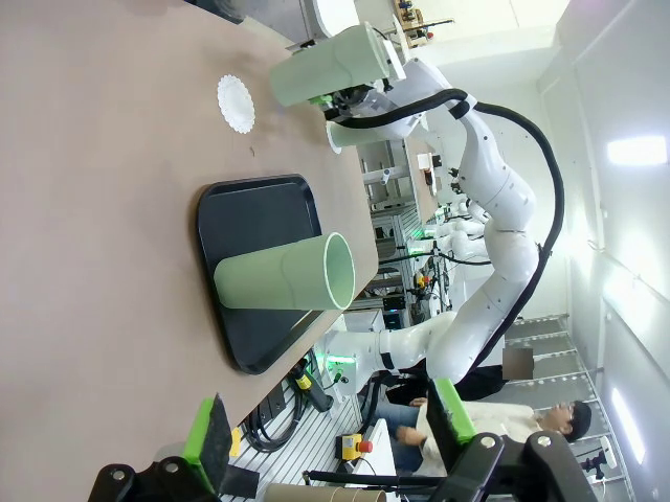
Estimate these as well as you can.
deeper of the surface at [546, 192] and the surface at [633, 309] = the surface at [546, 192]
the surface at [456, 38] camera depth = 12 ft
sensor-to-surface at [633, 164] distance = 8 ft
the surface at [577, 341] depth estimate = 14 ft
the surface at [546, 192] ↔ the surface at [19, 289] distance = 16 ft
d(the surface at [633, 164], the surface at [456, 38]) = 8 ft
